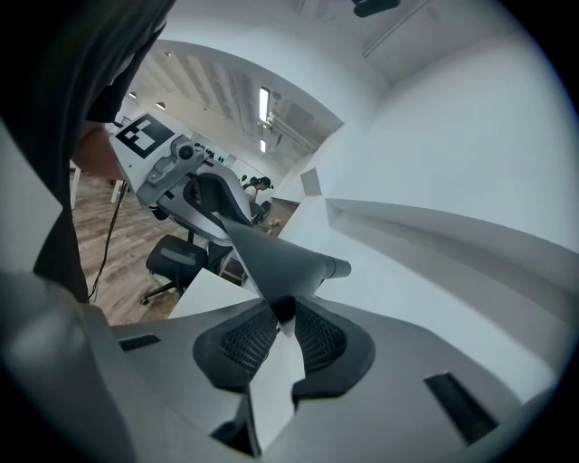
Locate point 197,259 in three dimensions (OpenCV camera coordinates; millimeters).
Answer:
(-648, 208, 860)

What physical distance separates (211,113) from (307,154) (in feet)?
17.764

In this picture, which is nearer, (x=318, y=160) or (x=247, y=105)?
(x=318, y=160)

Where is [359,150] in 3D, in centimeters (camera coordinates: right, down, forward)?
(51.3, -57.5, 84.6)

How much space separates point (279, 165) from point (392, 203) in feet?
20.900

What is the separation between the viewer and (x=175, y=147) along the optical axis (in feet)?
0.385

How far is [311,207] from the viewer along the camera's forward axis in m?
1.009

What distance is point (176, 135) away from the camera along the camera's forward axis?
0.380 ft

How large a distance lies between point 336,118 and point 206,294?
58.10 inches

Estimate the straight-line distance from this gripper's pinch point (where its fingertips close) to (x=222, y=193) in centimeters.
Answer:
14.8

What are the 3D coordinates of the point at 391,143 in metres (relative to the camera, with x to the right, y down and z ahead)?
(0.544, -0.460, 0.554)

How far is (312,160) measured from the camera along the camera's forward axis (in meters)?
1.152

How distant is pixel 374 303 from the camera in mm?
428

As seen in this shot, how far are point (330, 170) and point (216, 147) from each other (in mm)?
6986

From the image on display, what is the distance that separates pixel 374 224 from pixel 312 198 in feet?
1.875

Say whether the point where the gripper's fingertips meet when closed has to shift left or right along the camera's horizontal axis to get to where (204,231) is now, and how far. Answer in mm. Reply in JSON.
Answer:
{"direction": "left", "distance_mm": 84}

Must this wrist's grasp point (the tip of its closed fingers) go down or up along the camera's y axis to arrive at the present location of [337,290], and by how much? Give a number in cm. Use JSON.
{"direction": "down", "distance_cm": 24.6}

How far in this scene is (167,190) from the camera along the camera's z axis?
0.125 metres

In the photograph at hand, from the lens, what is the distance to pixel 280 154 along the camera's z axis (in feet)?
18.456

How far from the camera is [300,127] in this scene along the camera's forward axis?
2.970m

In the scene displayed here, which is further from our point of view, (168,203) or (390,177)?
(390,177)

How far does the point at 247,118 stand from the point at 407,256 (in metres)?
6.512

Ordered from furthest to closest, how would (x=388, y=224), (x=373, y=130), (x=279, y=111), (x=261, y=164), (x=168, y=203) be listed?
1. (x=261, y=164)
2. (x=279, y=111)
3. (x=373, y=130)
4. (x=388, y=224)
5. (x=168, y=203)

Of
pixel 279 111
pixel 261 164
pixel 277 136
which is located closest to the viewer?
pixel 279 111

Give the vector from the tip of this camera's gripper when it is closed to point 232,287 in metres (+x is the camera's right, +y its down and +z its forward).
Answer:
(-0.284, 0.246, 0.549)

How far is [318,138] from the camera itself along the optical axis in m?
2.876

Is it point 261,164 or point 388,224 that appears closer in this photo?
point 388,224
